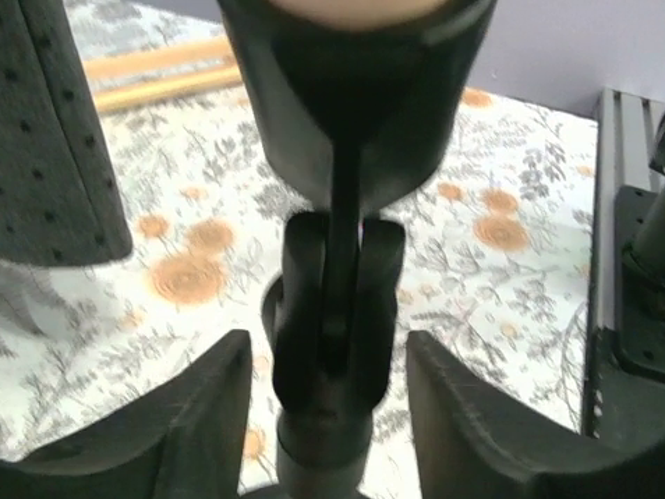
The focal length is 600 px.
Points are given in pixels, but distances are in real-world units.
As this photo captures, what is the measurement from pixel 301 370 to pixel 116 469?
0.043 meters

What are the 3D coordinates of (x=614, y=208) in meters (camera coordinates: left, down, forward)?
(-0.218, -0.032, 0.459)

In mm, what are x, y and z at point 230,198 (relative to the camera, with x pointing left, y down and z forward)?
(72, -36, 426)

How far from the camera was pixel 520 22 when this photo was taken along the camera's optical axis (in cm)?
63.7

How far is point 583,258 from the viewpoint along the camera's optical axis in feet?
1.366

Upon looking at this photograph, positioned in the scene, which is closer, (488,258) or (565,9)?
(488,258)

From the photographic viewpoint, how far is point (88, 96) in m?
0.249

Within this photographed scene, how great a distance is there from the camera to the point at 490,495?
2.79 inches

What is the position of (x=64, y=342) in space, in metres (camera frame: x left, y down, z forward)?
(0.141, 0.049, 0.315)

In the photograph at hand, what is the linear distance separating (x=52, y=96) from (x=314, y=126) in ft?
0.645

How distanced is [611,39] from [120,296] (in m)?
0.553

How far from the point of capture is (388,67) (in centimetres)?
7.3

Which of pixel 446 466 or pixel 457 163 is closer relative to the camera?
pixel 446 466

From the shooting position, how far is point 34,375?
297mm

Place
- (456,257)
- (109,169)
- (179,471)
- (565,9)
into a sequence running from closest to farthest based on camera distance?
(179,471) → (109,169) → (456,257) → (565,9)

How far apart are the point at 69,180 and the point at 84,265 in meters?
0.044

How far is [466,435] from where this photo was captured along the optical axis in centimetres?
8.4

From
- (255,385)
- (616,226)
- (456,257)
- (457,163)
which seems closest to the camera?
(255,385)

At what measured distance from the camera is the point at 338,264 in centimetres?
9.0

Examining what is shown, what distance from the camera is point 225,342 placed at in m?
0.132

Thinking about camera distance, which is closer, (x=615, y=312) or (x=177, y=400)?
(x=177, y=400)

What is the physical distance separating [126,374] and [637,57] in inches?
23.32

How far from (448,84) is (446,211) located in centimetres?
37.1
